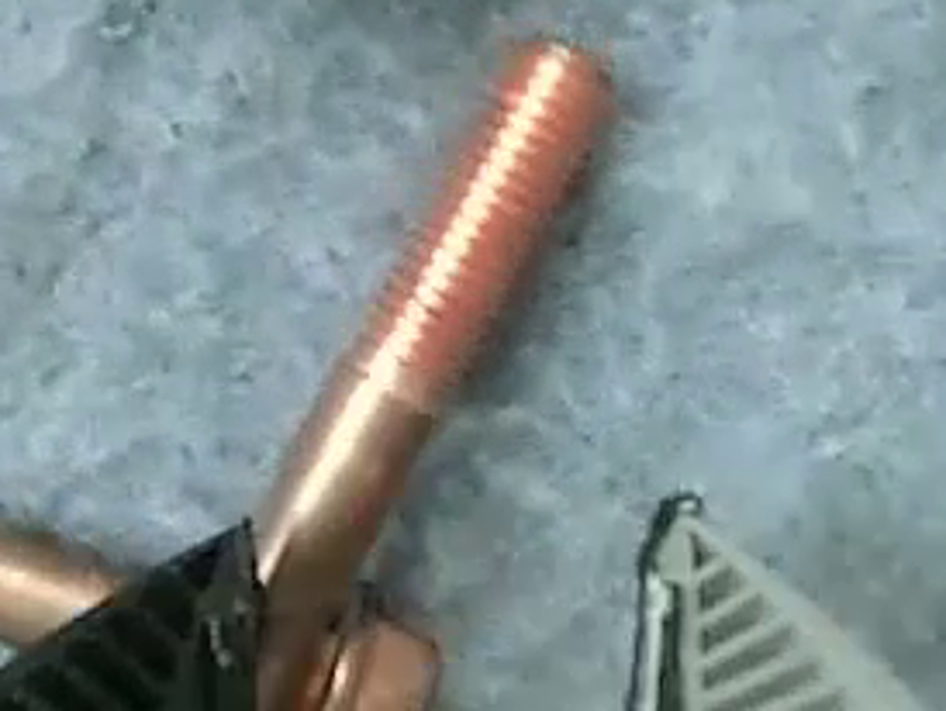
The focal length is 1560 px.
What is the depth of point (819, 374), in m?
0.135
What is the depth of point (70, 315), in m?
0.136
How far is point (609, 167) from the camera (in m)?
0.129
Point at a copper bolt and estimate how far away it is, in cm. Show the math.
Position in the image: (384, 398)
Edges: (266, 629), (572, 49)
Apparent span = √((572 − 266)² + (629 − 49)²) = 656 px
Actual span ≈ 5.5 cm
Depth = focal length × actual span ÷ apparent span = 1560 × 5.5 ÷ 656 = 13.1 cm
